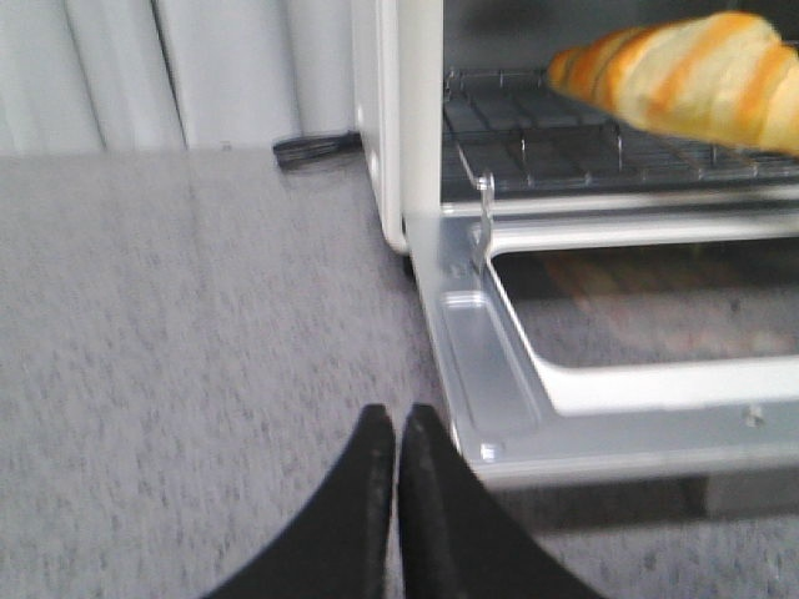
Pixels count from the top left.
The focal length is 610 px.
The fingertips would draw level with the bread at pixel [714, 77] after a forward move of 16.5 cm.
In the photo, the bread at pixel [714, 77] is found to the right of the gripper.
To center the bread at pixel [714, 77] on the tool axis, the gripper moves 13.0 cm to the right and 5.8 cm up.
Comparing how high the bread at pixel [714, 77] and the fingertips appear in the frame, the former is higher.
